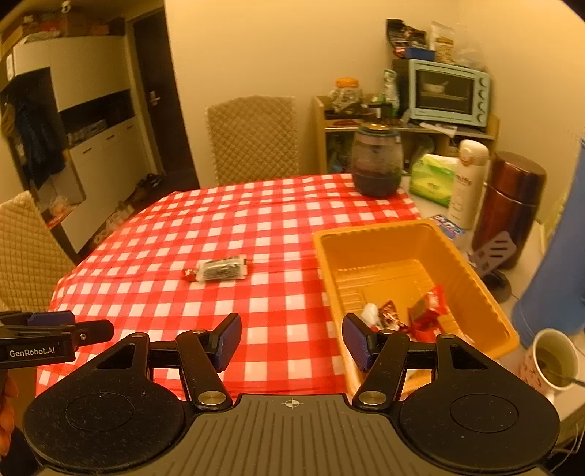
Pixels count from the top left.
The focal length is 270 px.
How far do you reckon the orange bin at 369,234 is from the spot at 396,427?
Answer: Straight line: 38.9 cm.
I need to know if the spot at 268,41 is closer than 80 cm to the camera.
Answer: nope
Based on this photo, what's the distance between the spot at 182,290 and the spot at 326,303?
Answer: Best guess: 23.9 cm.
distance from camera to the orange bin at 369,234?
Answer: Approximately 41.7 cm.
